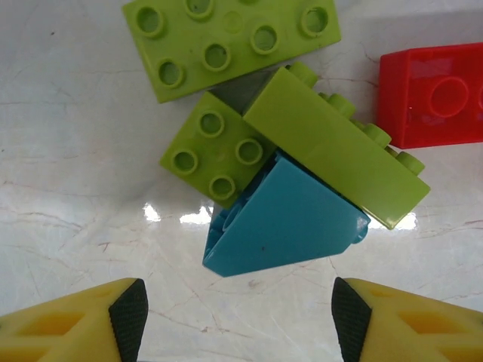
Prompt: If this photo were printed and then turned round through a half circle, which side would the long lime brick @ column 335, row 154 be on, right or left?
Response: Left.

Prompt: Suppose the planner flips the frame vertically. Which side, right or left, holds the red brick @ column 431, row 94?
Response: Right.

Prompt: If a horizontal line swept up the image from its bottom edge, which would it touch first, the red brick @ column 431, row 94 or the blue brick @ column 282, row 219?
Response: The blue brick.

